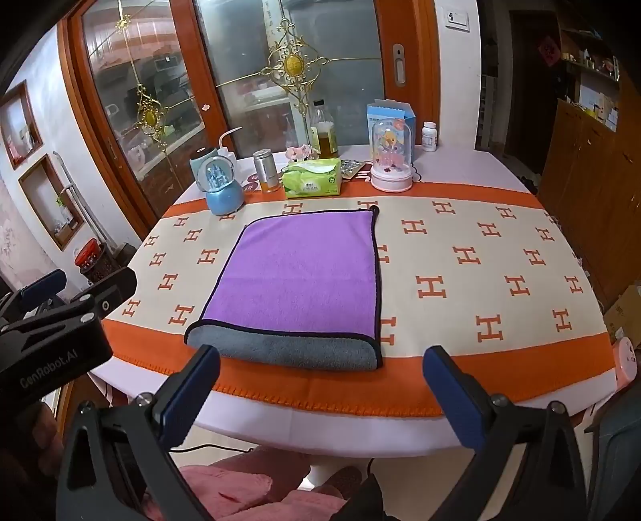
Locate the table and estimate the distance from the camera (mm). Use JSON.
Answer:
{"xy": [321, 429], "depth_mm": 258}

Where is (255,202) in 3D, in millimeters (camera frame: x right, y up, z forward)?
(-172, 191, 605)

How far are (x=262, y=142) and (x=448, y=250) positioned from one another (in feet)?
2.683

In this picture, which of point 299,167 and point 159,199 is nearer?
point 299,167

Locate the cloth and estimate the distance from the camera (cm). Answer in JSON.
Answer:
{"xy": [304, 277], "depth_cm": 41.2}

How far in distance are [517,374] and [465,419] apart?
29.7 cm

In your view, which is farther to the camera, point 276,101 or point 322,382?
point 276,101

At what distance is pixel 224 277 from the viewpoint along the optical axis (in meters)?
0.438

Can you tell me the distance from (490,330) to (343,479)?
0.737 m

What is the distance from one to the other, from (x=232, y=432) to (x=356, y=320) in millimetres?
238

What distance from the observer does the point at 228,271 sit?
0.449 metres

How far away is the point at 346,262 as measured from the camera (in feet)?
1.376

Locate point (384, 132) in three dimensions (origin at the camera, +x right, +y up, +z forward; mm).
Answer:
(150, 337, 495)

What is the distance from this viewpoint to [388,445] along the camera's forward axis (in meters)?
0.233

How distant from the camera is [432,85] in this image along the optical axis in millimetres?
573

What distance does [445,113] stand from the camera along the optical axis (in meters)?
0.642

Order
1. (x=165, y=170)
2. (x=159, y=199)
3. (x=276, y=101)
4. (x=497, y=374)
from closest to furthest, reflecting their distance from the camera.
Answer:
1. (x=497, y=374)
2. (x=276, y=101)
3. (x=165, y=170)
4. (x=159, y=199)

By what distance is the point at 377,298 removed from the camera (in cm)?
36.5

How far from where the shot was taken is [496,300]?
32.6 cm
